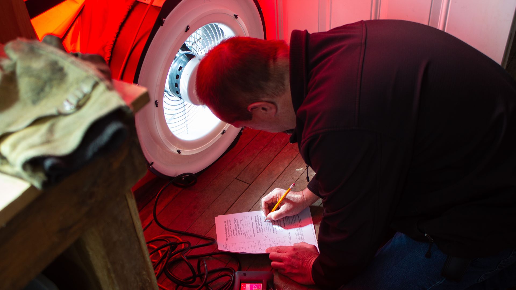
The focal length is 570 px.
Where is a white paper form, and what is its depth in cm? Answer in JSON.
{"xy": [262, 231], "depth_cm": 158.2}
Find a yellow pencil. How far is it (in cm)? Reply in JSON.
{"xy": [281, 199], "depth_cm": 158.0}
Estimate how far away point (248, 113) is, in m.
1.305
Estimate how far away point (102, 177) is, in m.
0.901
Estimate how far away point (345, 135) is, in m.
1.166
